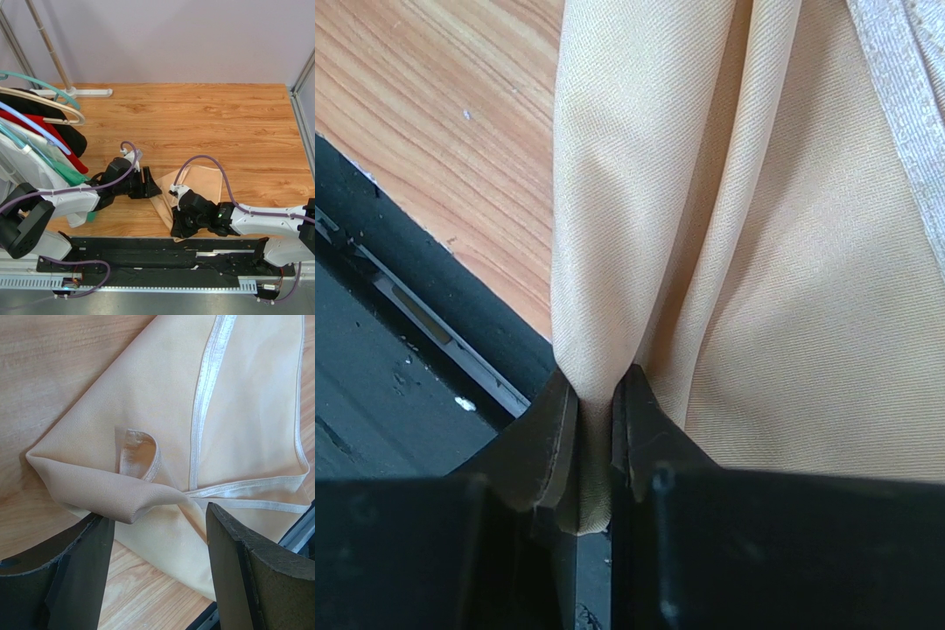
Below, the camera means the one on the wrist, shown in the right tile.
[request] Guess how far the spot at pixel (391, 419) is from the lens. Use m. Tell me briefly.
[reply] The camera sees the spot at pixel (391, 419) at a depth of 0.198 meters.
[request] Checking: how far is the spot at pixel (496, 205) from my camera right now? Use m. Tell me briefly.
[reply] From where the picture was taken, the spot at pixel (496, 205) is about 0.155 meters away.
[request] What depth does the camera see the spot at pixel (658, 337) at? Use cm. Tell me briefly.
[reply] The distance from the camera to the spot at pixel (658, 337) is 13.3 centimeters.
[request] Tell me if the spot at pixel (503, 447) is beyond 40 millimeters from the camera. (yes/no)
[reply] yes
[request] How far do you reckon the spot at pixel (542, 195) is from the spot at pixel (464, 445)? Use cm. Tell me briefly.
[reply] The distance from the spot at pixel (542, 195) to the spot at pixel (464, 445) is 9.2 centimeters.
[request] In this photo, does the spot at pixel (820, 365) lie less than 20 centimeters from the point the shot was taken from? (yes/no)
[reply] yes
